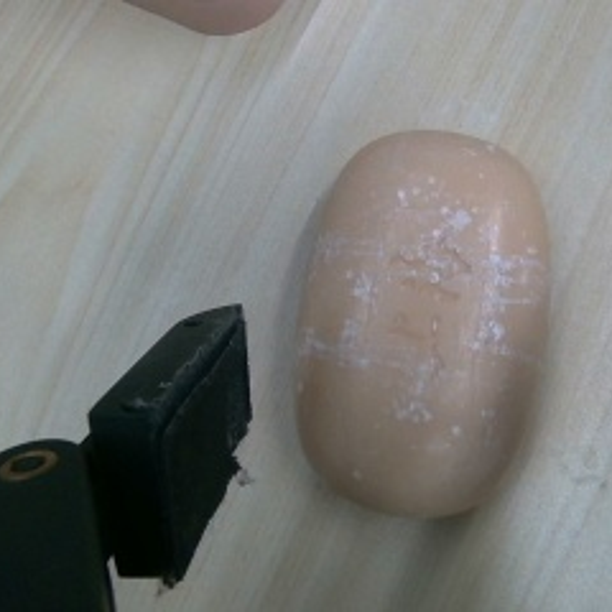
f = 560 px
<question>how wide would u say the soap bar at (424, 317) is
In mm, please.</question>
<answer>The soap bar at (424, 317): about 56 millimetres.</answer>
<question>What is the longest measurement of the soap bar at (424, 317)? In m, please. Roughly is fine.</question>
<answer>Looks like 0.09 metres.</answer>
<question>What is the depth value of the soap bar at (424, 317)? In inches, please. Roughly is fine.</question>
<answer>Looks like 5 inches.</answer>
